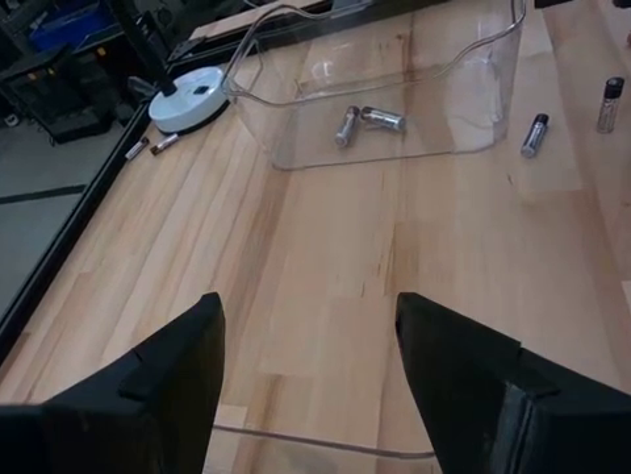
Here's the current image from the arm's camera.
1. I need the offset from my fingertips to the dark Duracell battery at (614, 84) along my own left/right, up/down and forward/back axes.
9.5 in right, 2.3 in up and 9.0 in forward.
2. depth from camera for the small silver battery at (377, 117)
About 14.5 in.
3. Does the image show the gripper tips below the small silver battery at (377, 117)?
Yes.
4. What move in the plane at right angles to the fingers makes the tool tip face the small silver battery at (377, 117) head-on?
3.4 in right and 1.2 in up.
